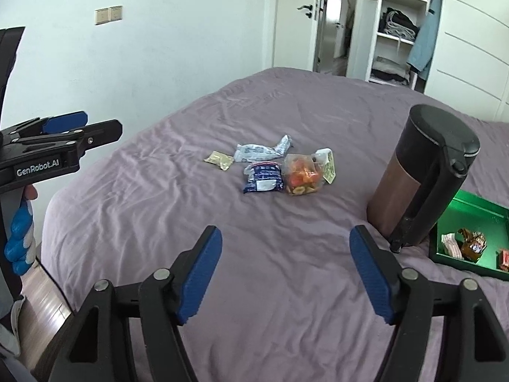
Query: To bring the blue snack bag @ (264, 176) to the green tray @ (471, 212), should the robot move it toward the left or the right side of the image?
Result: right
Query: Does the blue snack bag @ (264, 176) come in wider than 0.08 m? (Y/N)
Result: N
